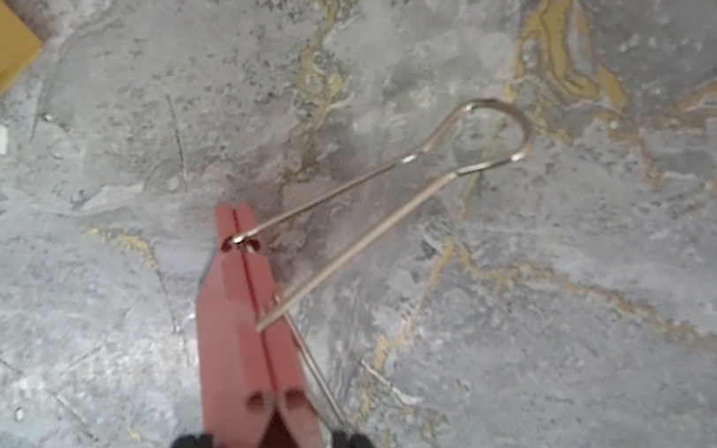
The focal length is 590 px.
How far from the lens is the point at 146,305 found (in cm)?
13.7

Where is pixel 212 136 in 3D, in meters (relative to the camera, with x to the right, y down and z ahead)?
(-0.033, -0.018, 0.126)

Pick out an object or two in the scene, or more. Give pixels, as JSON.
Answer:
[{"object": "pink binder clip", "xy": [252, 339]}]

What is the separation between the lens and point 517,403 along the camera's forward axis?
158 mm

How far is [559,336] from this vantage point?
0.504ft

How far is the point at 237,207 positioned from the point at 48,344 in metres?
0.06

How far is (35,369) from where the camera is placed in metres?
0.14

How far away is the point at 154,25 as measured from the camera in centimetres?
11.6

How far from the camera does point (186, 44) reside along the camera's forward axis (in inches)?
4.66

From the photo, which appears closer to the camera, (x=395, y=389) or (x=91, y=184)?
(x=91, y=184)

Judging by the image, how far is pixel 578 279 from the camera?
0.15 meters

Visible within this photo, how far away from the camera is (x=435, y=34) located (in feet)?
0.41

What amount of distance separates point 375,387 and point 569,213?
2.34 inches

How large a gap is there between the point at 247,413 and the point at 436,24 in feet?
0.27

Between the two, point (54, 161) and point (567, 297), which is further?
point (567, 297)

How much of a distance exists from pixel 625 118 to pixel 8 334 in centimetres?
14.9

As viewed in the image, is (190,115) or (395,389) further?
(395,389)

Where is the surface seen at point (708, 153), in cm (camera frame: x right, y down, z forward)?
(7.7, -1.6, 14.3)
